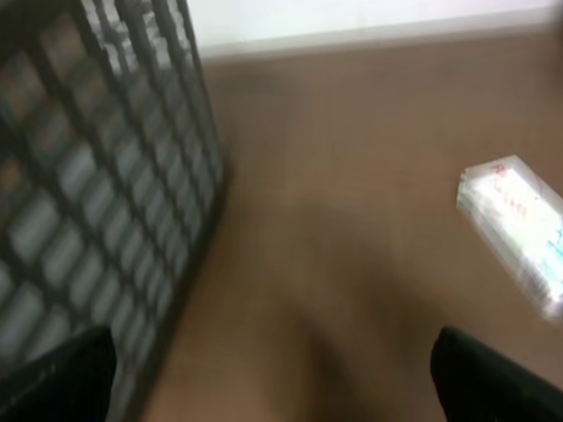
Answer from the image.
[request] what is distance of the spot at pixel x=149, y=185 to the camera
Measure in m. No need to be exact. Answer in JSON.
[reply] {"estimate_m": 0.27}
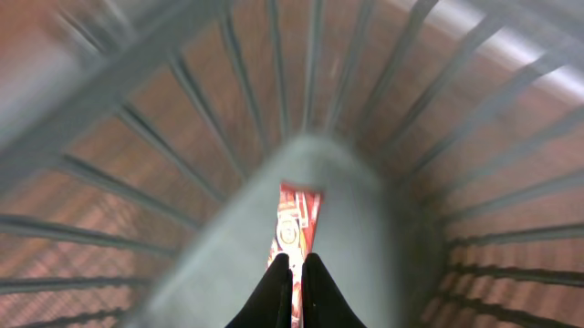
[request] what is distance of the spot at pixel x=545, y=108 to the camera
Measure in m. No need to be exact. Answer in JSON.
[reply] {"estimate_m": 0.17}
